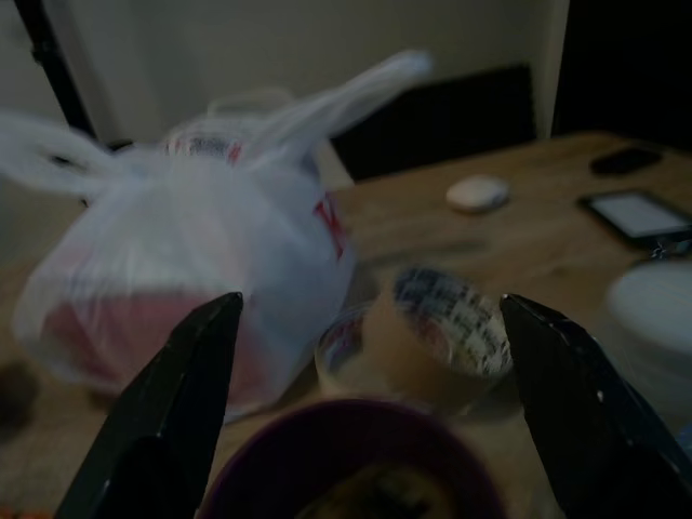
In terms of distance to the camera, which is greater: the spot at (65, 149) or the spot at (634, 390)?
The spot at (65, 149).
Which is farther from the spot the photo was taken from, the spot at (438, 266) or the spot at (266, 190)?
The spot at (438, 266).
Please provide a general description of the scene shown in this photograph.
The dimly lit photograph shows a cluttered table with a tied, translucent white bag on the left and rolls of tape near the centre. A dark purple, round container is in the foreground between two dark gripper fingers. Further back are a small, rounded whitish object and some dark items, including a flat one with a pale rectangular face.
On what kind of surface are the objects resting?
The objects are resting on a table with a wood-look top.
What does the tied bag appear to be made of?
Thin, translucent plastic
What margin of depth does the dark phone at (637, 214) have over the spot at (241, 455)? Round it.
0.24 meters.
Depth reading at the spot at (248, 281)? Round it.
0.24 meters.
